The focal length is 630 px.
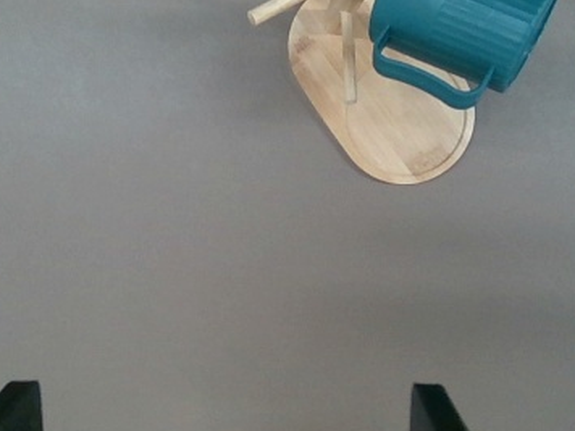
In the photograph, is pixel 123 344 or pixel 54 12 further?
pixel 123 344

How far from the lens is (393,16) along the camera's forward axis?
39.0 centimetres

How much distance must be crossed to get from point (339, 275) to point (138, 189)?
22.4cm

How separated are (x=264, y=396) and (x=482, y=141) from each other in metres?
0.35

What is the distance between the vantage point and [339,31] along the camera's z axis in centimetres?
60.4

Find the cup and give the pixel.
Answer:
(461,15)

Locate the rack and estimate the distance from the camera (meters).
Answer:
(390, 123), 0.623 meters

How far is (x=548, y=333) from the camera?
66.4 centimetres

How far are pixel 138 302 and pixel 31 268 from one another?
11.5 centimetres

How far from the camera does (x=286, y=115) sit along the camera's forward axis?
2.063 feet

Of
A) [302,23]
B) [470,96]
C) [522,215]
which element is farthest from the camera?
[522,215]

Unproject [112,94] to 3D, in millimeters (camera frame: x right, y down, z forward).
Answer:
(-177, -122, 620)

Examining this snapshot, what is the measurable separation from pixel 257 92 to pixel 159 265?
0.20 metres

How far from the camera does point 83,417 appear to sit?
0.66m

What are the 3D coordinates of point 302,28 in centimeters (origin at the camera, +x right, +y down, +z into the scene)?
(1.5, -18.5, 60.9)

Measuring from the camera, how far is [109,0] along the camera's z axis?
60.9 cm

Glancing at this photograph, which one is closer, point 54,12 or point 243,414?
point 54,12

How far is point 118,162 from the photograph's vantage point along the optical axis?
629mm

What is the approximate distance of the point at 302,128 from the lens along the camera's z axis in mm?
631
